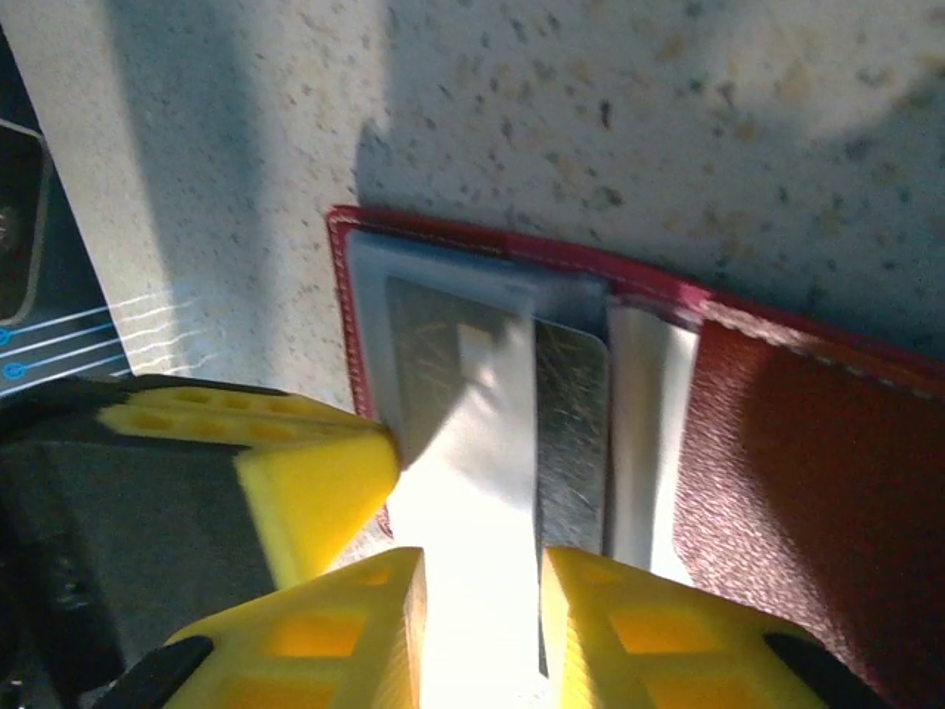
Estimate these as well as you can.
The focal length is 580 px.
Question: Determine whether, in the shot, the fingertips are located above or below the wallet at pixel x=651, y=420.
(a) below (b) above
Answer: (a) below

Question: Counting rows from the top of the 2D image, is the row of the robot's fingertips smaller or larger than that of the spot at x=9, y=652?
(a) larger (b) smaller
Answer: (b) smaller

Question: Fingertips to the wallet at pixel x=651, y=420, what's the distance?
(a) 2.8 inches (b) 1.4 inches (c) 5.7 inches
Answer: (b) 1.4 inches

